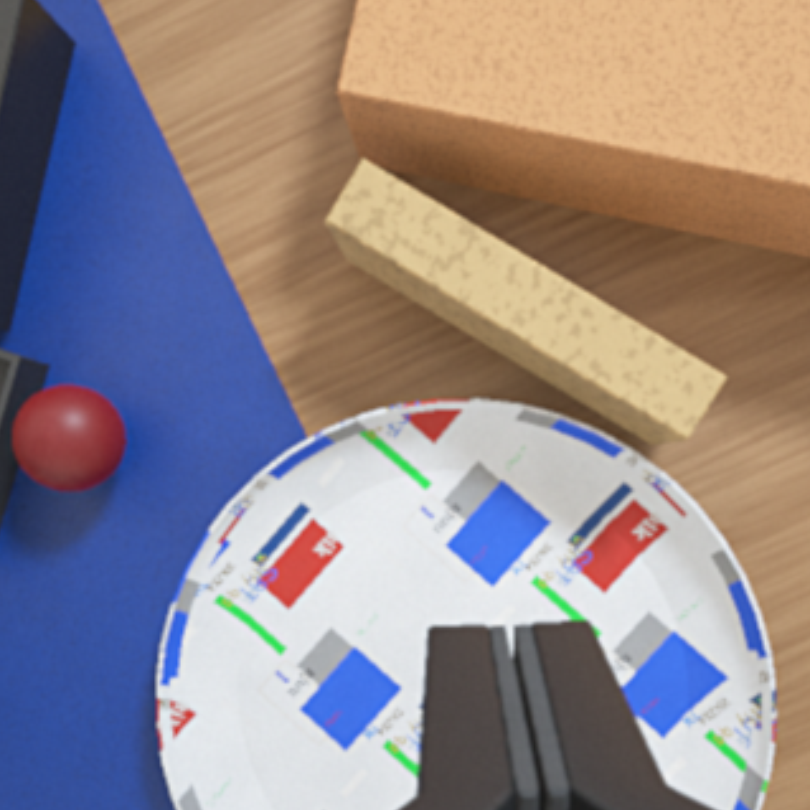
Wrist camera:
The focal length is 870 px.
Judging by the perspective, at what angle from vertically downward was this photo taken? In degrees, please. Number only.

6

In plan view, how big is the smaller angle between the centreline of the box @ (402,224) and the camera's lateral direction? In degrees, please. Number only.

32

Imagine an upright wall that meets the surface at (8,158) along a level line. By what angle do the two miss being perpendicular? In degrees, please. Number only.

90

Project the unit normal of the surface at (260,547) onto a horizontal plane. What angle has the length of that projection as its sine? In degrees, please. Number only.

27

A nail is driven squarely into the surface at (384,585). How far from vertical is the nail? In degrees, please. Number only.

0

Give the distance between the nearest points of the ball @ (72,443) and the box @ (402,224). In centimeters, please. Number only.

10

